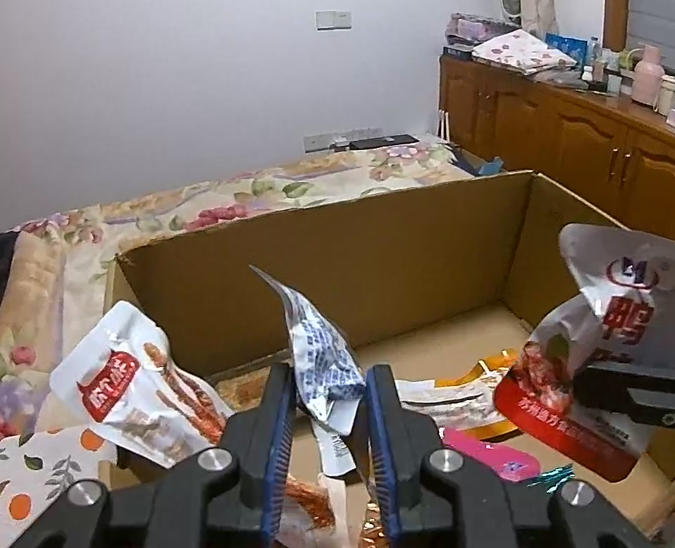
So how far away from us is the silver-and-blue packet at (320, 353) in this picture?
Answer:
118 mm
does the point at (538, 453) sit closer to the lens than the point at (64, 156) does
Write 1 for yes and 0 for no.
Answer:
1
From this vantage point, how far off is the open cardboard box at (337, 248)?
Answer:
277 mm
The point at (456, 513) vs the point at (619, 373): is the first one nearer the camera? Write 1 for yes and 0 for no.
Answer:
1
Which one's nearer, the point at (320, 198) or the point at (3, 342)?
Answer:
the point at (3, 342)
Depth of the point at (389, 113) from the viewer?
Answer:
2111 mm
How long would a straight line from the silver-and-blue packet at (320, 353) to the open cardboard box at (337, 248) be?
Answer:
163 mm
